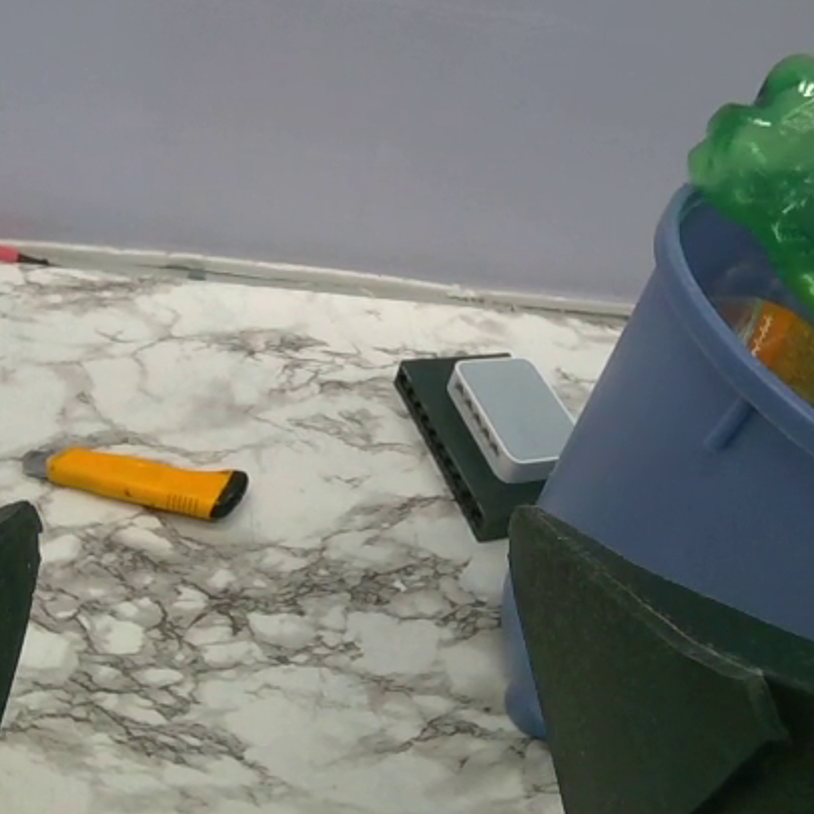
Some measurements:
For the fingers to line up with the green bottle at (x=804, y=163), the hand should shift 19.1cm to the right.
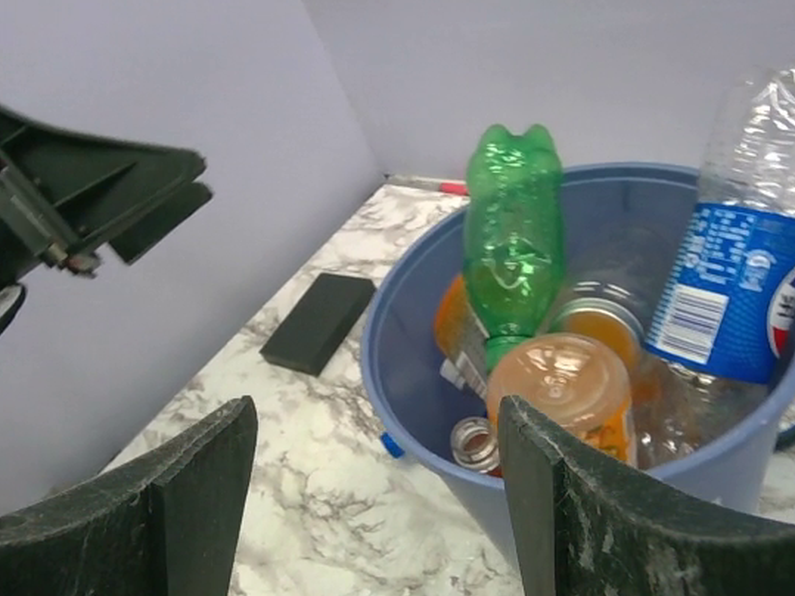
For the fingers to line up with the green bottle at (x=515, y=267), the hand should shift 7.3cm to the right.
